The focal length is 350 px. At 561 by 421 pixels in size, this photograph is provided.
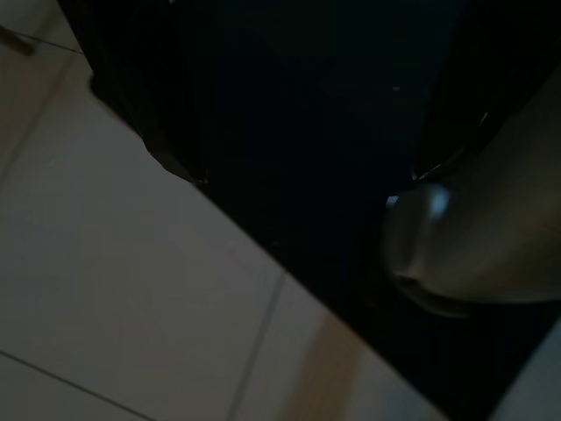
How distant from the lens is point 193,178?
0.329 feet

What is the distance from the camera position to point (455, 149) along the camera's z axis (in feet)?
0.298

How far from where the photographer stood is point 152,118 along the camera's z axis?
0.247 ft

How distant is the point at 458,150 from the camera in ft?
0.300
